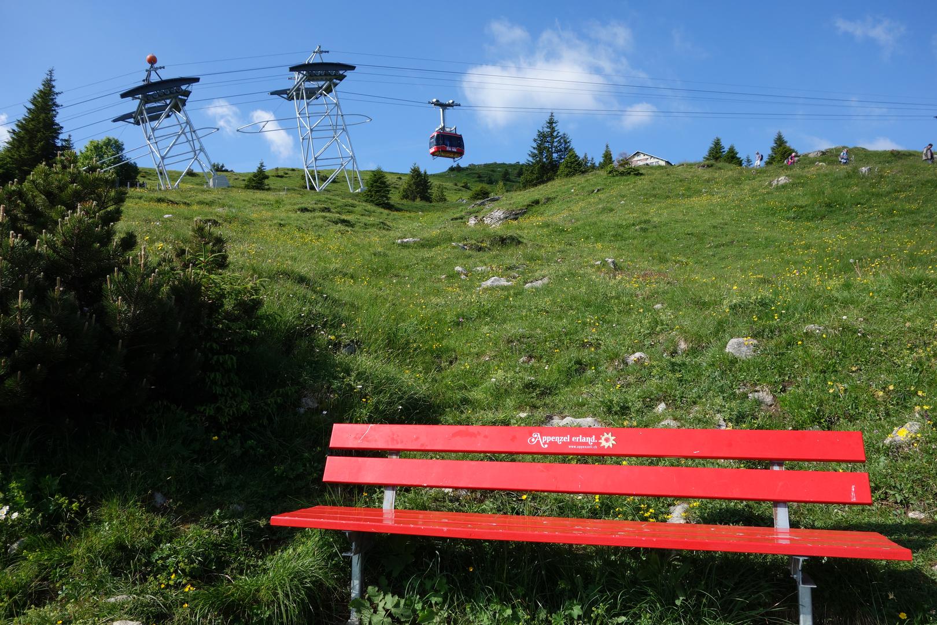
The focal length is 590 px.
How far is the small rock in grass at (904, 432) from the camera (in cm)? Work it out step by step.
Opposite edges: (884, 443), (920, 424)
Actual span ≈ 33.4 cm
Apparent span = √((920 - 884)² + (443 - 424)²) = 41 px
Depth = focal length · actual span / apparent span = 590 · 33.4 / 41 = 480.6 cm
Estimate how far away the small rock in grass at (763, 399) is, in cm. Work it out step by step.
Opposite edges: (749, 392), (774, 405)
Actual span ≈ 28.3 cm
Apparent span = √((774 - 749)² + (405 - 392)²) = 28 px
Depth = focal length · actual span / apparent span = 590 · 28.3 / 28 = 596.3 cm
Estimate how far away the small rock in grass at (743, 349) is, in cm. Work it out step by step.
Opposite edges: (725, 347), (757, 347)
Actual span ≈ 36.5 cm
Apparent span = 757 - 725 = 32 px
Depth = focal length · actual span / apparent span = 590 · 36.5 / 32 = 673.0 cm
